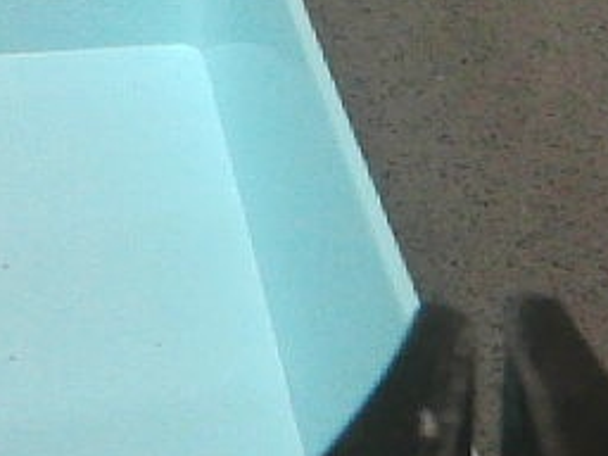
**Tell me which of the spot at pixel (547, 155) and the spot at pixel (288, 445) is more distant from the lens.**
the spot at pixel (547, 155)

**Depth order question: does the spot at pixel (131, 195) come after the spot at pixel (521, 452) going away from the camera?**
yes

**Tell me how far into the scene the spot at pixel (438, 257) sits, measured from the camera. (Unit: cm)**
about 40.8 cm

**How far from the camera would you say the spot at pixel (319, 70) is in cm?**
about 30.4 cm

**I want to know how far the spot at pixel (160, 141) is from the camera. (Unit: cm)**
about 44.3 cm

